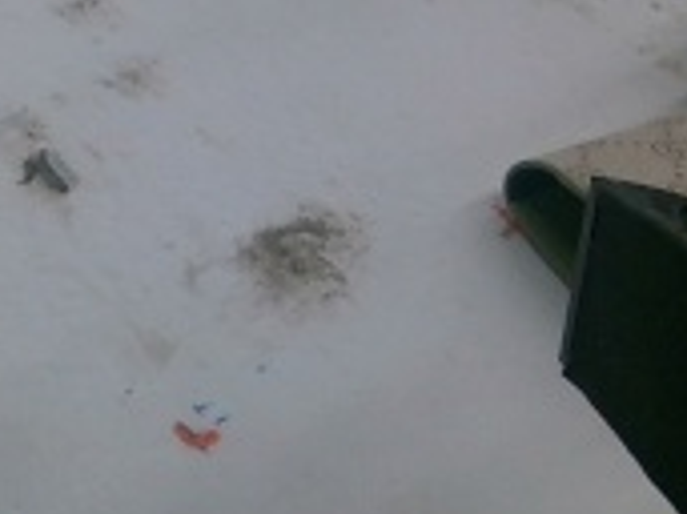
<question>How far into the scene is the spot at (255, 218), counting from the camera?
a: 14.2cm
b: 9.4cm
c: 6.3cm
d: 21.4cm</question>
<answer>d: 21.4cm</answer>
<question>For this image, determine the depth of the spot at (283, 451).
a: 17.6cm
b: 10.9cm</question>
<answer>a: 17.6cm</answer>
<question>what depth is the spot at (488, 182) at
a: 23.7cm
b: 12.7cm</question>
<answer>a: 23.7cm</answer>
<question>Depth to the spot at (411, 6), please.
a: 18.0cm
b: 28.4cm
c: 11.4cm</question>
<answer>b: 28.4cm</answer>
